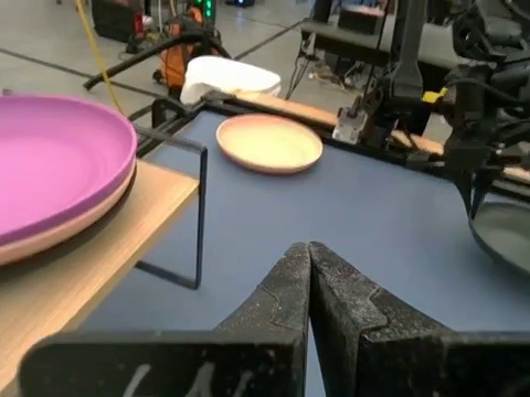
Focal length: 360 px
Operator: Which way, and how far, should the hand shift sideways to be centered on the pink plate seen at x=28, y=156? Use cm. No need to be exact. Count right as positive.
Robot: -20
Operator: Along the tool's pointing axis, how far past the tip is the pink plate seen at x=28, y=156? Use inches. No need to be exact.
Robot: 7
